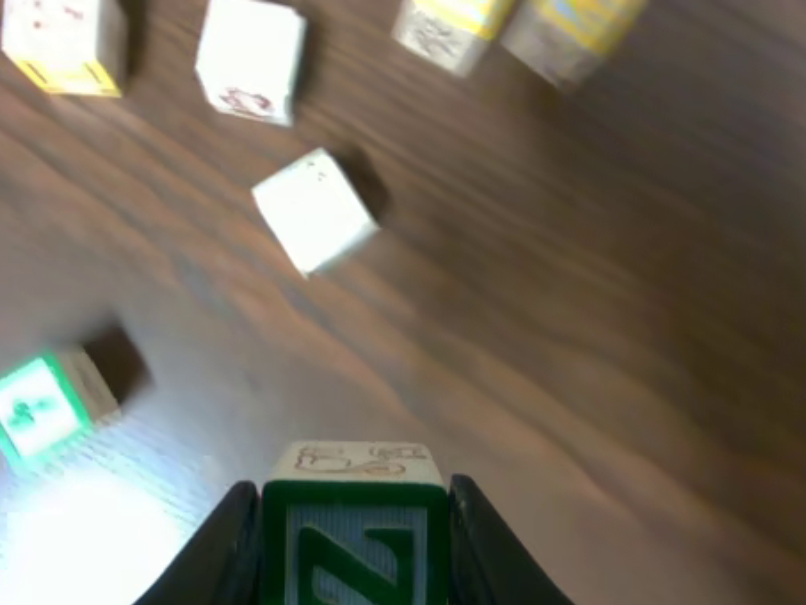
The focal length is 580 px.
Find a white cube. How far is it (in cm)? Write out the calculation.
Position in the image: (315, 210)
Edge pixels: (286, 167), (341, 252)
Size in pixels = √((341 − 286)² + (252 − 167)²) = 101 px
Real size ≈ 3.5 cm
Depth = focal length × real size ÷ size in pixels = 580 × 3.5 ÷ 101 = 20.1 cm
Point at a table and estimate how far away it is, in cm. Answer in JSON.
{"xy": [705, 356], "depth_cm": 23.6}
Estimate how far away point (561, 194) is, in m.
0.235
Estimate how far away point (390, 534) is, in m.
0.082
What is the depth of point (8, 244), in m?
0.218
